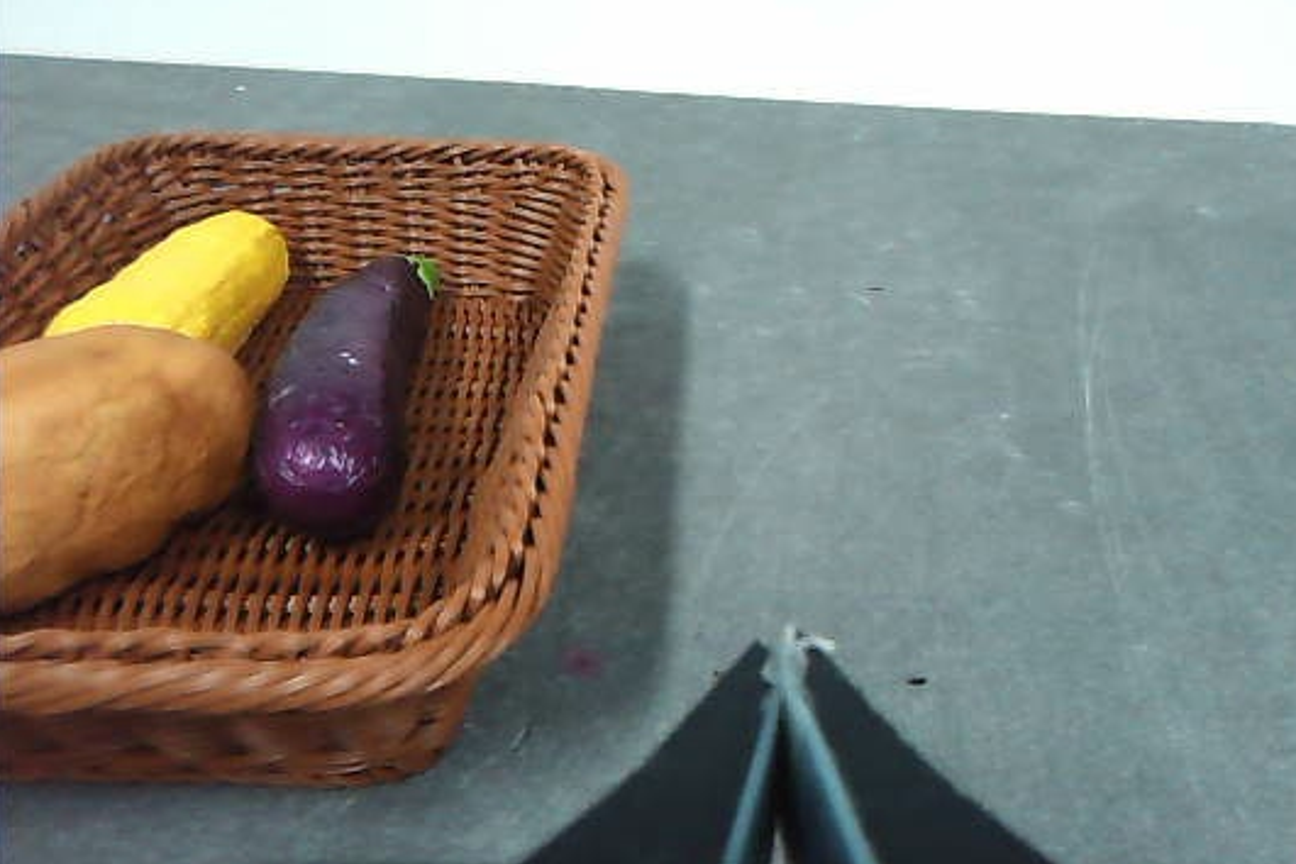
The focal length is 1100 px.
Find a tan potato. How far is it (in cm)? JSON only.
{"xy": [123, 425], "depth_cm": 26.1}
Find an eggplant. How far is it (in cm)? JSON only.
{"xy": [328, 455], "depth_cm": 28.3}
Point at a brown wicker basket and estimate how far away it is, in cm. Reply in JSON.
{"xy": [264, 652], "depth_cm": 20.0}
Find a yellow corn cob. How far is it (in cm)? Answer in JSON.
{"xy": [208, 279], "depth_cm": 35.2}
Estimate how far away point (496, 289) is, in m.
0.434
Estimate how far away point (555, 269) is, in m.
0.414
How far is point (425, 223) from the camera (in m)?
0.425
